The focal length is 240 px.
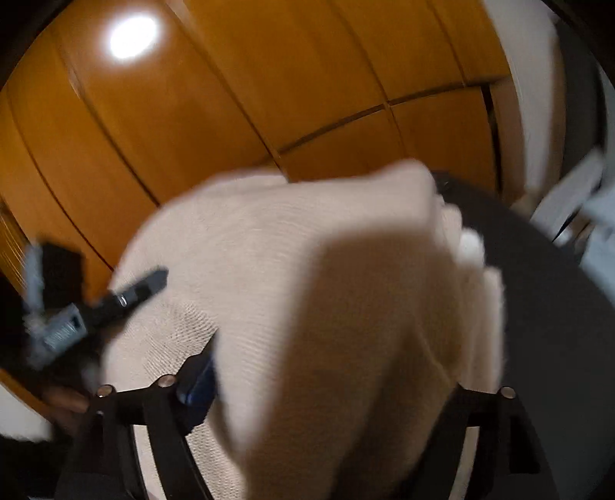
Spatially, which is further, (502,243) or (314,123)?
(314,123)

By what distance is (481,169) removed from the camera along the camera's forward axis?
2.257 ft

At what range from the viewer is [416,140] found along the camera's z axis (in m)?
0.609

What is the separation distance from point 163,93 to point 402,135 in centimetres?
69.2

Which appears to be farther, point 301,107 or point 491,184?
point 491,184

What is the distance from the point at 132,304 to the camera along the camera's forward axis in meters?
0.127

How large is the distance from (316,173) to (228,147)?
0.257 m

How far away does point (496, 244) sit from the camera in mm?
278

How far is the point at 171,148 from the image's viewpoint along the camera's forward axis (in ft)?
1.660

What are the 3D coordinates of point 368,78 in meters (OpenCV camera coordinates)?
(0.170, -0.528, 0.483)

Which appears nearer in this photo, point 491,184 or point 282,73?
point 282,73

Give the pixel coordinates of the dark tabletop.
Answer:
[538,289]

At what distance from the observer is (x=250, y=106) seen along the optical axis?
49.3cm

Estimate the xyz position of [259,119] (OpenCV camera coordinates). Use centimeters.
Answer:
(-12.2, -38.9, 52.1)

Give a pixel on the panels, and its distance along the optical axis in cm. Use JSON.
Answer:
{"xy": [269, 96], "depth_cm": 48.7}

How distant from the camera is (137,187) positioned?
53.8cm

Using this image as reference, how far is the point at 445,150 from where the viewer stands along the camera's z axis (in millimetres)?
636

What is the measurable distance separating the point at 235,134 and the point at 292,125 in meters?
0.152

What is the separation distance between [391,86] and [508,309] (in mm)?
645
